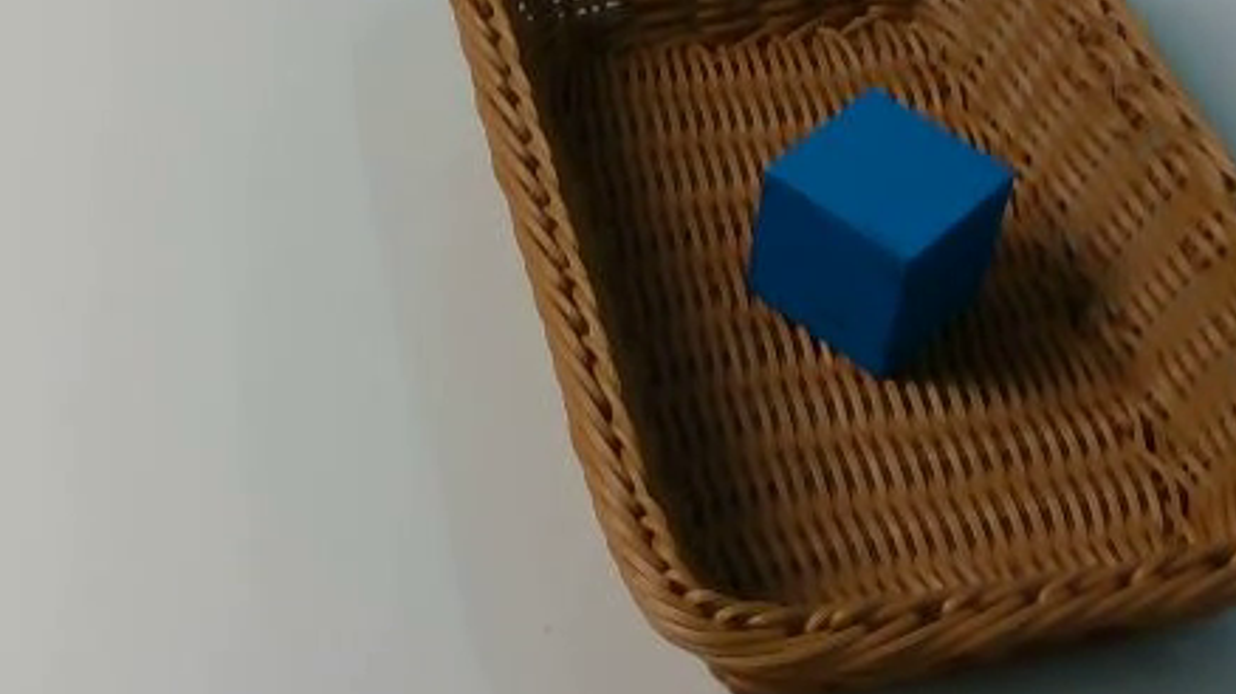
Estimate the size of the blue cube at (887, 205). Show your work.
Actual span ≈ 6.9 cm
Edge pixels: (810, 331), (939, 122)
Span in the image = √((939 − 810)² + (331 − 122)²) = 246 px
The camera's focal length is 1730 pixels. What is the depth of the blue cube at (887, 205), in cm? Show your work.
Depth = focal length × actual span ÷ span in the image = 1730 × 6.9 ÷ 246 = 48.5 cm
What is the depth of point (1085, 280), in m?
0.521
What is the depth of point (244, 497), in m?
0.475
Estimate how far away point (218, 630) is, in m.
0.449
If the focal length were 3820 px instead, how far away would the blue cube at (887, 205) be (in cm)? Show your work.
Depth = focal length × actual span ÷ span in the image = 3820 × 6.9 ÷ 246 = 107.1 cm
